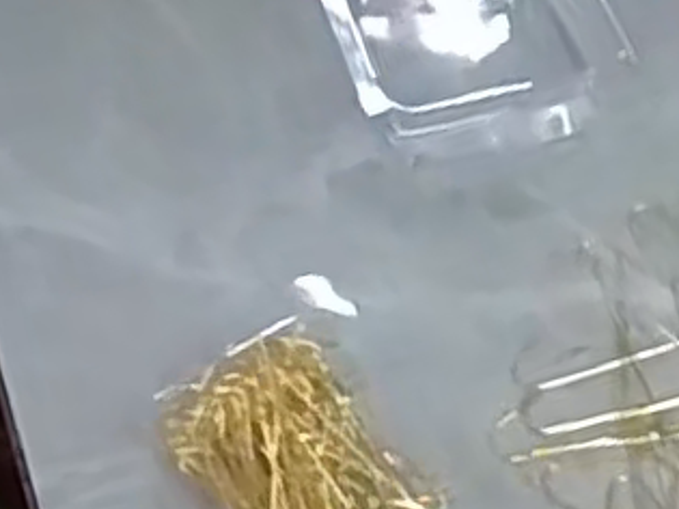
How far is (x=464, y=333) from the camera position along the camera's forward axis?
0.371m

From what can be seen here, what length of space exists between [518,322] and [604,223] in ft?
0.146

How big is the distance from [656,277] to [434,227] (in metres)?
0.066

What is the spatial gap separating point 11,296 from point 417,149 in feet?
0.446

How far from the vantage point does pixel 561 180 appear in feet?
1.308

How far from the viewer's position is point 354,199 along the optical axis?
39.6 centimetres

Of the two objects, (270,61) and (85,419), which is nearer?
(85,419)

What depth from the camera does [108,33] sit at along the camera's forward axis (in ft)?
1.361

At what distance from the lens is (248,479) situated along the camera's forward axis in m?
0.328

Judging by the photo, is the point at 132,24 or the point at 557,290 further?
the point at 132,24

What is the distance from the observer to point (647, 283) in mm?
382

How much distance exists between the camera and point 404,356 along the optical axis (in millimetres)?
366

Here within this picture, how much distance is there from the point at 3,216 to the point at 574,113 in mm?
185

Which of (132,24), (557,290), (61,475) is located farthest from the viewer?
(132,24)

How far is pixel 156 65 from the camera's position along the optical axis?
0.412 metres

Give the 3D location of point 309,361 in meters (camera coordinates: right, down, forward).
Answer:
(-0.008, 0.029, 0.341)

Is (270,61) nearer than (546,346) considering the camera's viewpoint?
No

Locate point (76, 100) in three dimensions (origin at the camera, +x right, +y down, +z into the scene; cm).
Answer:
(-8.6, -5.1, 40.4)

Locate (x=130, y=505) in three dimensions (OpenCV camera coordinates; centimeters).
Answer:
(-5.7, 6.9, 33.9)

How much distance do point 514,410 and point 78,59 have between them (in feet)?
0.592

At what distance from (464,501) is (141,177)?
0.461 ft

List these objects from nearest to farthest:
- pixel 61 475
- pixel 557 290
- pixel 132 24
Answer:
pixel 61 475 → pixel 557 290 → pixel 132 24

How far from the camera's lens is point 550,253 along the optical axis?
0.385 meters
